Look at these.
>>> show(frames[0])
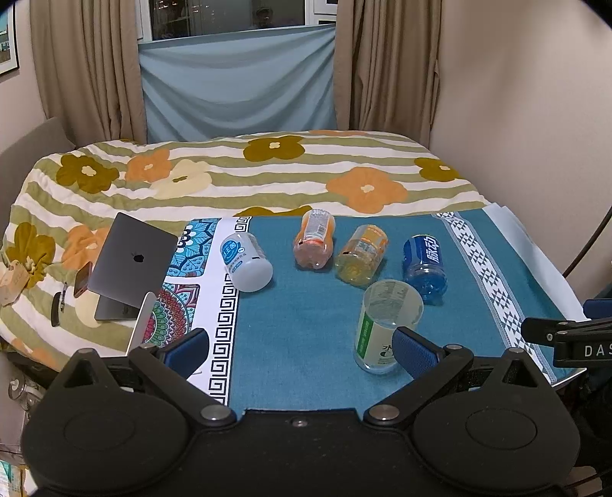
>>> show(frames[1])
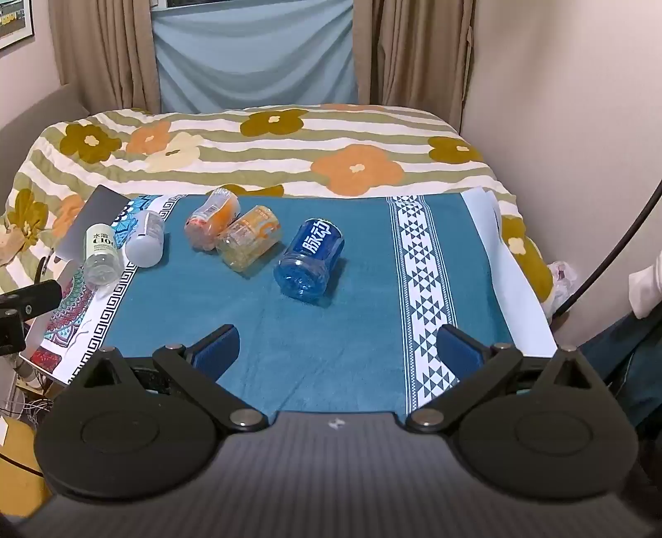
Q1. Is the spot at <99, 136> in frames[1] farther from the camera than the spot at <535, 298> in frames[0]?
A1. yep

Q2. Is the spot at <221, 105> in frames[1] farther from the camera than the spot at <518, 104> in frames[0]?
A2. yep

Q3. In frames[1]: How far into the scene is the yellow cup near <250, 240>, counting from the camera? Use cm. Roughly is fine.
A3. ~38 cm

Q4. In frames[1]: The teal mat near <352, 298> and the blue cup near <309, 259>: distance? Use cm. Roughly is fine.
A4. ~8 cm

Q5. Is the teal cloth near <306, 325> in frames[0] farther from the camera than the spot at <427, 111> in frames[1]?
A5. nope

